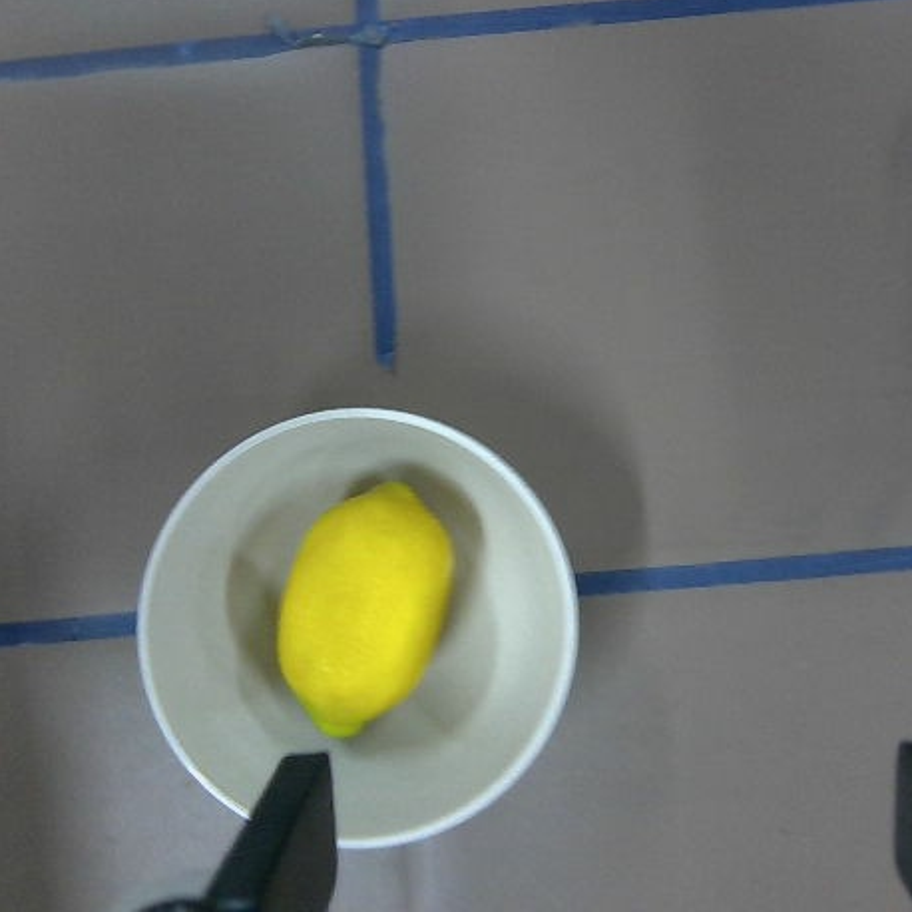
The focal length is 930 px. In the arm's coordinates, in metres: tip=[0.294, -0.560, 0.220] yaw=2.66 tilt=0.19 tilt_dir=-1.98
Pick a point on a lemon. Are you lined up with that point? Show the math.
Lemon: at (369, 582)
Spot straight below the gripper: (582, 620)
Offset right in the picture ≈ -0.078 m
Offset up in the picture ≈ 0.021 m
Picture right, in the arm's axes = (cos(yaw), sin(yaw)) = (cos(2.66), sin(2.66)) = (-0.886, 0.463)
Picture up, in the arm's axes = (-sin(yaw), cos(yaw)) = (-0.463, -0.886)
Move = offset right × picture right + offset up × picture up = -0.078 × (-0.886, 0.463) + 0.021 × (-0.463, -0.886) = (0.059, -0.055) m
Goal = tip + move = (0.294, -0.560) + (0.059, -0.055) = (0.353, -0.615) m
Length of the move = √(0.059² + (-0.055)²) = 0.081 m
Lined up (within 0.02 m)? 0.081 ≥ 0.02, so no
